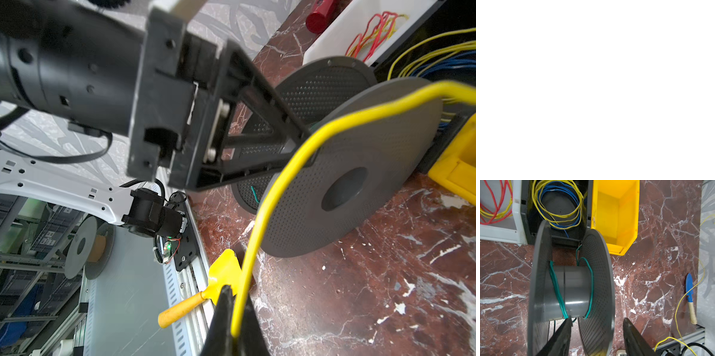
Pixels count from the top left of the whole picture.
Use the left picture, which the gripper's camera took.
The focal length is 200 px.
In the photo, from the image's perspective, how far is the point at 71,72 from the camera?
0.089 meters

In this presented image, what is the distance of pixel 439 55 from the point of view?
0.279 meters

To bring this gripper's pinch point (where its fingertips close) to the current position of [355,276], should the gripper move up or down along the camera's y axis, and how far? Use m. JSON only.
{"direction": "down", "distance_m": 0.065}

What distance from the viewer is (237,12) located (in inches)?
22.55

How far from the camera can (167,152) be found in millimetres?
96

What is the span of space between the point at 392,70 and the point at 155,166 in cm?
32.3

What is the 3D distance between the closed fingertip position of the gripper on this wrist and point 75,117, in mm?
113

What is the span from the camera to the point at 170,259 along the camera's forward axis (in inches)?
18.68

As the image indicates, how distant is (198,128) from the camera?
89 mm

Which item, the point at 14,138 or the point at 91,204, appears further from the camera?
the point at 14,138

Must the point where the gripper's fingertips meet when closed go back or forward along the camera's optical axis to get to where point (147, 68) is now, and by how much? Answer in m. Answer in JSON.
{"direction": "back", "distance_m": 0.019}

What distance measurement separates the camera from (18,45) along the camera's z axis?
8.3cm

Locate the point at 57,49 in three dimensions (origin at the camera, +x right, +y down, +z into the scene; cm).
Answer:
(-8.0, -5.3, 8.7)

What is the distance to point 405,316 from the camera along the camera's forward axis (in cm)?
21.8

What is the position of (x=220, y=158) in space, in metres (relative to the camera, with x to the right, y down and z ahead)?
(-0.010, -0.010, 0.105)

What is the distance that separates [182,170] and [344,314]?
0.271 metres

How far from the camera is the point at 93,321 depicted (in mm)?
590

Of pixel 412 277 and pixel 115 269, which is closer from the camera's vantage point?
pixel 412 277

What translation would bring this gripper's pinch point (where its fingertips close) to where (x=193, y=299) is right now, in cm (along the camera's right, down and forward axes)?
(-8.1, 16.3, 27.8)

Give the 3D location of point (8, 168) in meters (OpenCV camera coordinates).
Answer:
(-0.321, -0.013, 0.269)

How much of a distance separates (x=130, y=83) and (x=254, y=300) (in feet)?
1.078

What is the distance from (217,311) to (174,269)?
1.433 ft

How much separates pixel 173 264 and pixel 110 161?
419 millimetres

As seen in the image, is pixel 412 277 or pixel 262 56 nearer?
pixel 412 277

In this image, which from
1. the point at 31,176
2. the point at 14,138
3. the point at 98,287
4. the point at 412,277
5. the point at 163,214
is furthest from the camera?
the point at 98,287

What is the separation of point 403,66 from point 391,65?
0.028 m

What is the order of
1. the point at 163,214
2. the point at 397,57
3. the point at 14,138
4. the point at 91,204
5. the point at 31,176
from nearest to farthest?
the point at 397,57
the point at 31,176
the point at 91,204
the point at 163,214
the point at 14,138
